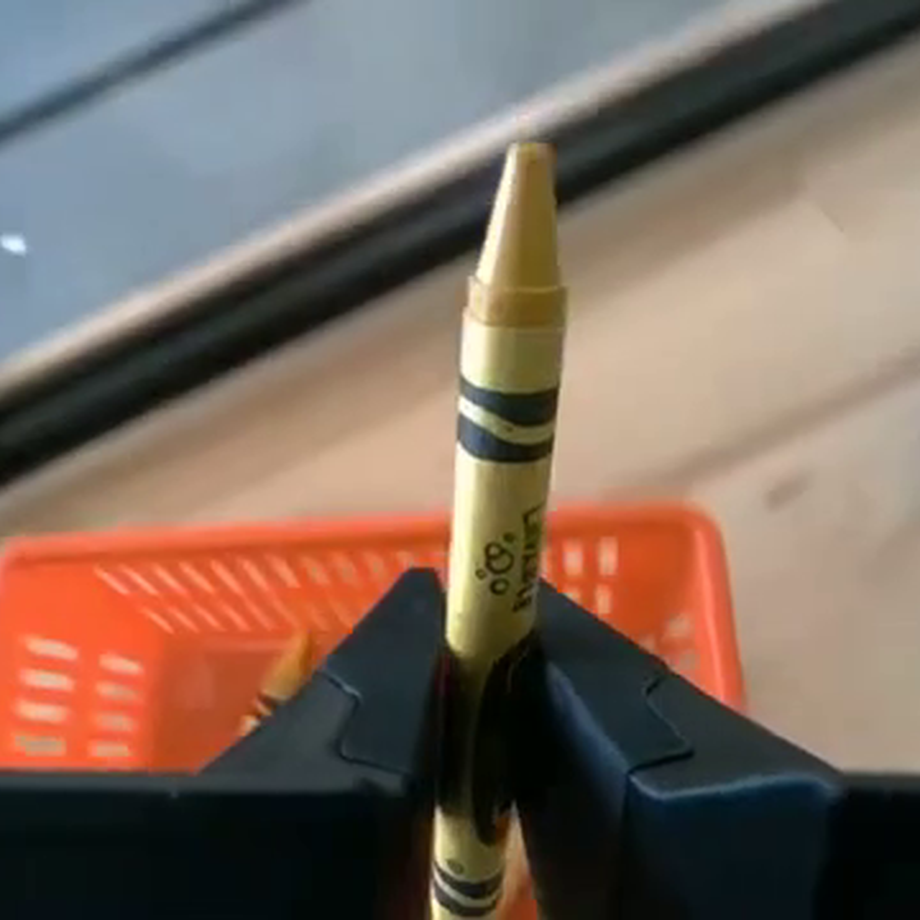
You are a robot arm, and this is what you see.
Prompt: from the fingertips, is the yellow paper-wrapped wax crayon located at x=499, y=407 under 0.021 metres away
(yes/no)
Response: no

